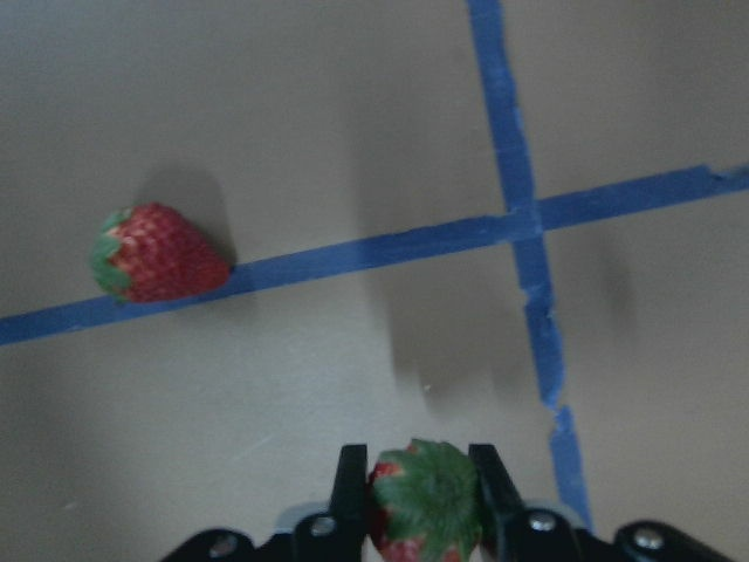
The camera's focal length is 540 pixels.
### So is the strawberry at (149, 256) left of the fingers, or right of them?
left

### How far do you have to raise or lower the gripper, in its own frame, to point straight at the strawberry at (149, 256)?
up 6.5 cm

